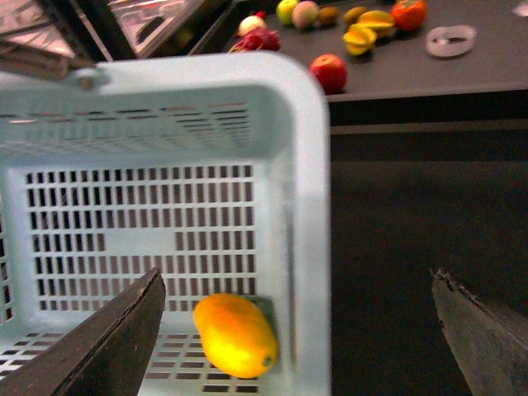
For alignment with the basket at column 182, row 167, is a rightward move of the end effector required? no
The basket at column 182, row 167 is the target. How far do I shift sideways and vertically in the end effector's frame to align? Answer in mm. 103 millimetres to the left, 84 millimetres down
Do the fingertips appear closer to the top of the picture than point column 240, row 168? no
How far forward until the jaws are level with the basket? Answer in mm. 270 millimetres
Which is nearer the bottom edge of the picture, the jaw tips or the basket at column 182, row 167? the jaw tips
